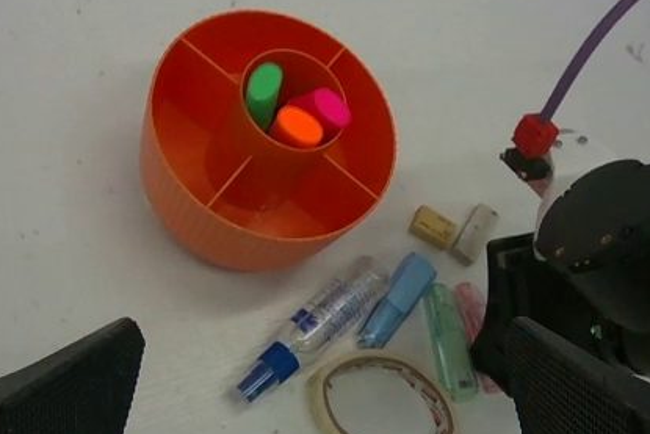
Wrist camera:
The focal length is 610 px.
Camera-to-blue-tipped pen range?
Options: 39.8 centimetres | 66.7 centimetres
39.8 centimetres
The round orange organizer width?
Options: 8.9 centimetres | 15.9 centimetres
15.9 centimetres
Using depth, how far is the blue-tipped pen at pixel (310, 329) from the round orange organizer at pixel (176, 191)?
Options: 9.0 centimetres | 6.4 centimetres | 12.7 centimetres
12.7 centimetres
